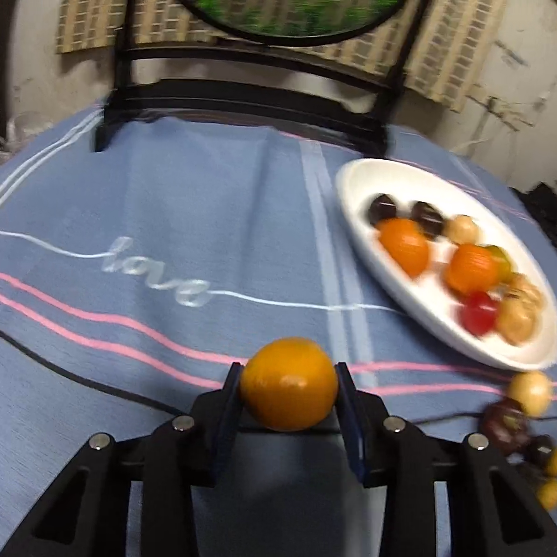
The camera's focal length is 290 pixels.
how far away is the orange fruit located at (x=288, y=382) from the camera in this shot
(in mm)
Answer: 93 mm
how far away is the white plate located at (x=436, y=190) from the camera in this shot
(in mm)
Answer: 287 mm
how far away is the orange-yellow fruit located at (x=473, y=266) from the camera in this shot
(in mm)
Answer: 174 mm
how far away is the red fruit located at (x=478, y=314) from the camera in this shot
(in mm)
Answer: 161 mm
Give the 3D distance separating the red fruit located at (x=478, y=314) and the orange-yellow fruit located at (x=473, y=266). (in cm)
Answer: 3.7 cm
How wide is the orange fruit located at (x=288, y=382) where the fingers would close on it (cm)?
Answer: 3.6 cm
